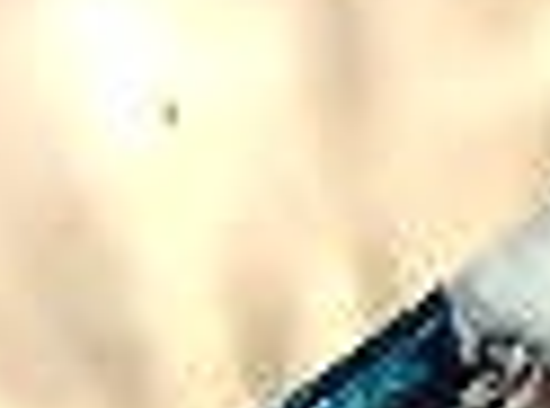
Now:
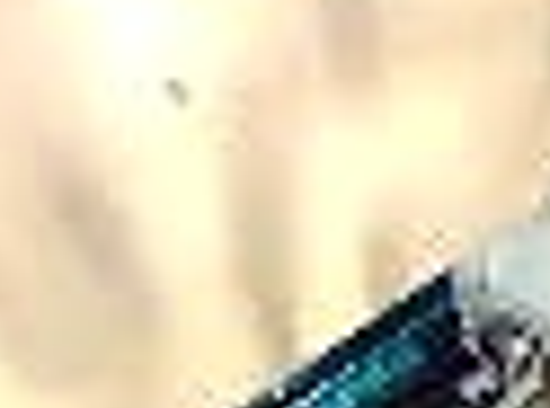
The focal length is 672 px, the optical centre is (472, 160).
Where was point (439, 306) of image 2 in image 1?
[432, 321]
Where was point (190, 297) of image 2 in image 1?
[186, 325]
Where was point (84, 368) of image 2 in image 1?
[81, 397]
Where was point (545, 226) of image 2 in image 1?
[539, 237]
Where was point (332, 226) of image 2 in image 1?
[327, 252]
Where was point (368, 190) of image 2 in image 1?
[361, 215]
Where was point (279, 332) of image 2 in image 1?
[278, 355]
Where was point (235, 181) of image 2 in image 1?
[230, 205]
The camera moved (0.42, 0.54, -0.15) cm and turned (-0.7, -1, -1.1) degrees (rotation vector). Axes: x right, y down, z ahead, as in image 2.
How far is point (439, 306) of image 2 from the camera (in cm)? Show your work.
Same point in image 1: (432, 321)
Lens distortion: small
With the camera's turn undone = (432, 321) rotated by (0.7, 1, 1.1) degrees = (441, 312)
Parallax in y = 312 − 306 = 6 px, too small to triangulate
Depth ≈ 51.7 cm
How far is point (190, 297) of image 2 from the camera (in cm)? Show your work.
Same point in image 1: (186, 325)
Lens distortion: too large to triangulate
Depth ≈ 32.1 cm
